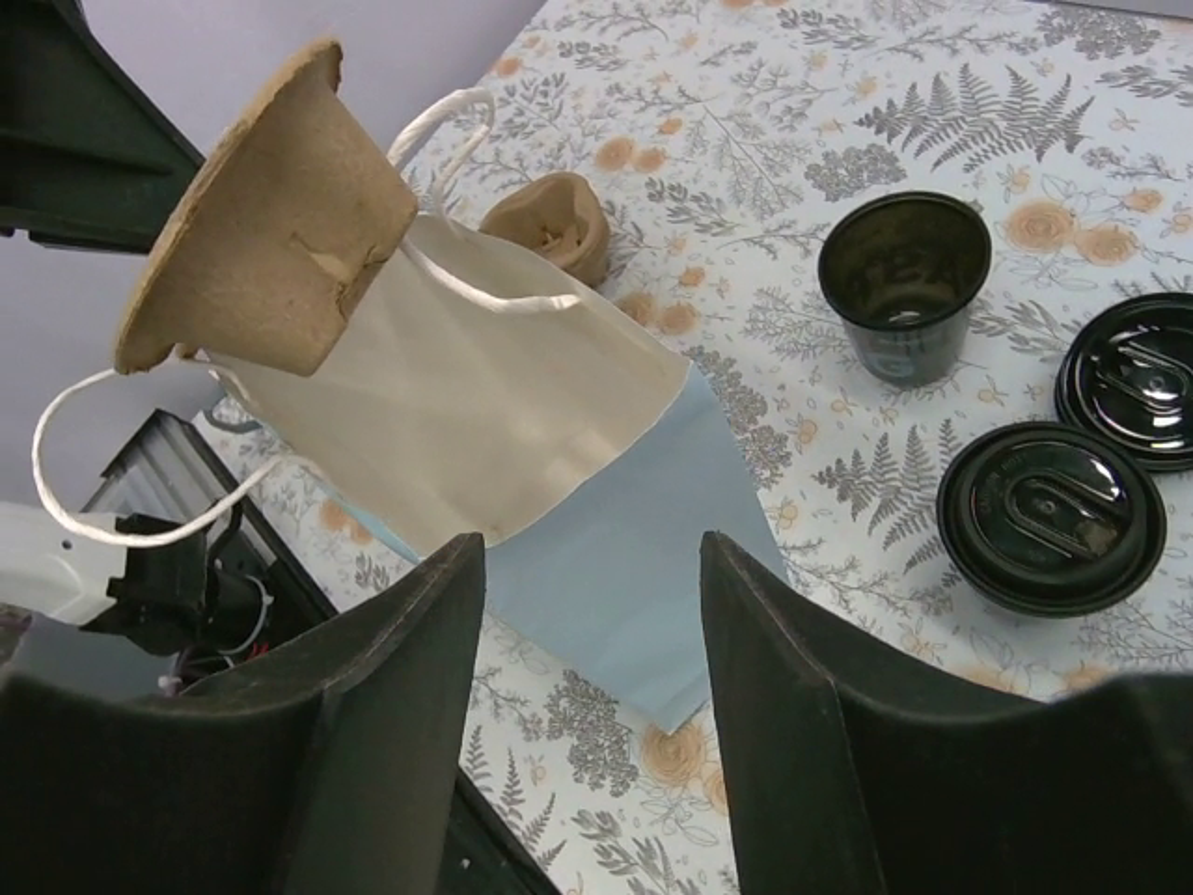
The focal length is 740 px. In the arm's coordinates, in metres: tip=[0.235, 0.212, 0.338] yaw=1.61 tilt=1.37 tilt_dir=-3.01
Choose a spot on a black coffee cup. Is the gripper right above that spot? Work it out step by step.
Black coffee cup: at (905, 261)
Spot straight below the gripper: (828, 730)
Error right in the image ≈ 0.093 m
Error up in the image ≈ 0.267 m
Image right, in the arm's axes = (cos(yaw), sin(yaw)) = (cos(1.61), sin(1.61)) = (-0.039, 0.999)
Image up, in the arm's axes = (-sin(yaw), cos(yaw)) = (-0.999, -0.039)
Move = error right · image right + error up · image up = 0.093 · (-0.039, 0.999) + 0.267 · (-0.999, -0.039) = (-0.270, 0.082) m
New position = tip + move = (0.235, 0.212) + (-0.270, 0.082) = (-0.035, 0.294) m
Distance to move = √((-0.270)² + 0.082²) = 0.282 m
Lined up (within 0.02 m)? 0.282 ≥ 0.02, so no
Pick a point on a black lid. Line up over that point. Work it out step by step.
Black lid: at (1054, 526)
Spot straight below the gripper: (828, 730)
Error right in the image ≈ 0.121 m
Error up in the image ≈ 0.065 m
Image right, in the arm's axes = (cos(yaw), sin(yaw)) = (cos(1.61), sin(1.61)) = (-0.039, 0.999)
Image up, in the arm's axes = (-sin(yaw), cos(yaw)) = (-0.999, -0.039)
Move = error right · image right + error up · image up = 0.121 · (-0.039, 0.999) + 0.065 · (-0.999, -0.039) = (-0.070, 0.118) m
New position = tip + move = (0.235, 0.212) + (-0.070, 0.118) = (0.165, 0.330) m
Distance to move = √((-0.070)² + 0.118²) = 0.137 m
Lined up before the move (within 0.02 m)? 0.137 ≥ 0.02, so no
